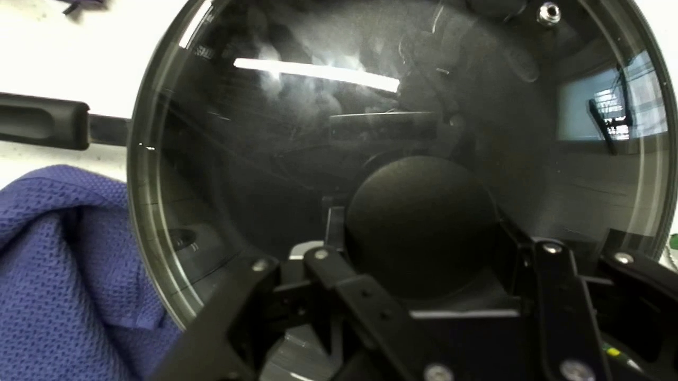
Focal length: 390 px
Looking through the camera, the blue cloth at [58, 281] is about 9.9 inches away.
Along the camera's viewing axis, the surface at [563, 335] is 3.1 inches out.
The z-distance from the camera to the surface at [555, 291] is 3.6 inches.
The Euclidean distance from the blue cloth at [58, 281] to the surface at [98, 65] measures 5.7 inches.
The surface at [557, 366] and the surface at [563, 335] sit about 0.4 inches from each other.
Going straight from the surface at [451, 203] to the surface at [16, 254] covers 11.0 inches.
